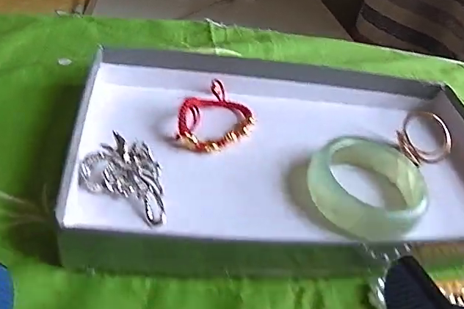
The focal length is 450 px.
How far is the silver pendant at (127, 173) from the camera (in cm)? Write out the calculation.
Real size ≈ 4.6 cm
Opposite edges: (91, 153), (163, 193)
Apparent size = √((163 − 91)² + (193 − 153)²) = 82 px
Distance = focal length × real size / apparent size = 450 × 4.6 / 82 = 25.2 cm
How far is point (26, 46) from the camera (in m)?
0.36
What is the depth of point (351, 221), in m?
0.24
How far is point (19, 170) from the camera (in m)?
0.25
